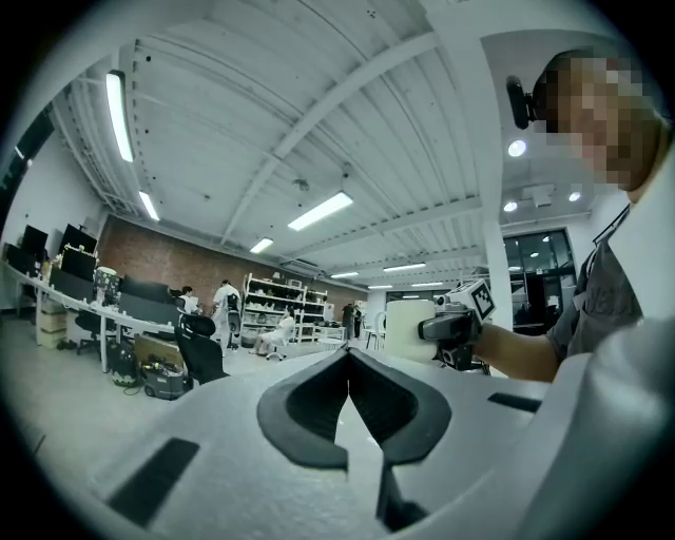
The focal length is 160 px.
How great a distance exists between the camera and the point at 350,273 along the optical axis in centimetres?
434.7

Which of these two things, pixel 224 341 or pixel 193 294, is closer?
pixel 224 341

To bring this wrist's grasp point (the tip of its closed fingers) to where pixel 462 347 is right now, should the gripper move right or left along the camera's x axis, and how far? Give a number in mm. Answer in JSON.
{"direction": "right", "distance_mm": 188}

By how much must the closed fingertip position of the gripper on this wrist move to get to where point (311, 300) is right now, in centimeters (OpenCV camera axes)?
(-93.1, 89.2, 472.8)

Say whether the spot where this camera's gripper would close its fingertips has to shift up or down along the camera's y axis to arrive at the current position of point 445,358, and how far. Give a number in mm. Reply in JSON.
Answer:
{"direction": "down", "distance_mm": 100}

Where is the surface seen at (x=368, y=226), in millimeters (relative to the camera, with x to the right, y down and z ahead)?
(509, -816, 2900)

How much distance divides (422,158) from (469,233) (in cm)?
208.3

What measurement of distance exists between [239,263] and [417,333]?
5055 millimetres

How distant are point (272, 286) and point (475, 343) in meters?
4.745

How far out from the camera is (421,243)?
3.292 meters

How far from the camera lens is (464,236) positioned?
9.019 feet

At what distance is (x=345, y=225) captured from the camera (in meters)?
3.017

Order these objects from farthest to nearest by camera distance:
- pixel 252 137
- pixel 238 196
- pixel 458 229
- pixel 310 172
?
pixel 458 229, pixel 238 196, pixel 310 172, pixel 252 137

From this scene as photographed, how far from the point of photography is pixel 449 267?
13.127 feet

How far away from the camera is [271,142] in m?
1.364

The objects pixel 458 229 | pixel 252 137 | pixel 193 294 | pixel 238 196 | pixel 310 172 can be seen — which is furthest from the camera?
pixel 193 294

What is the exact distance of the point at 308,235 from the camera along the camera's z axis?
357.4 centimetres

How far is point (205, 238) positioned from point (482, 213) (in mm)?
6001

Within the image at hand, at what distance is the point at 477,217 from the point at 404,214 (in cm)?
125.7

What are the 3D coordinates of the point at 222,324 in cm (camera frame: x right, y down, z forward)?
(-234.4, 107.6, 261.0)

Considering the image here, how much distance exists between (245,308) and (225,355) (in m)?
1.442

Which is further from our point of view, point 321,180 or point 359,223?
point 359,223

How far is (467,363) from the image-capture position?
201 mm

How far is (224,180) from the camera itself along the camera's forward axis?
186.5cm

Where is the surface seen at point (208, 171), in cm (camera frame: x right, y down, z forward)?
(-189.1, -140.1, 165.4)

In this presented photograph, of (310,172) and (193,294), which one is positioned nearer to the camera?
(310,172)

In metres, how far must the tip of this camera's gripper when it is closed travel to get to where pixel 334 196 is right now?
1.763
